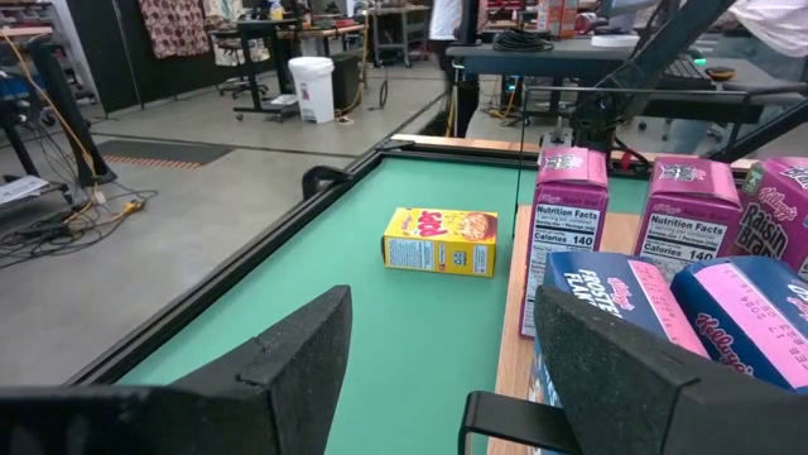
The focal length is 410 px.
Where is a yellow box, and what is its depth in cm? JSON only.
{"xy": [438, 240], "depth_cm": 43.0}
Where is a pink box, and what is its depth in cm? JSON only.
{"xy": [773, 226], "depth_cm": 24.2}
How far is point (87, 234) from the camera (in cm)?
200.9
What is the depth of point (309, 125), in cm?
328.4
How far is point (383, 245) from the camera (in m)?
0.452
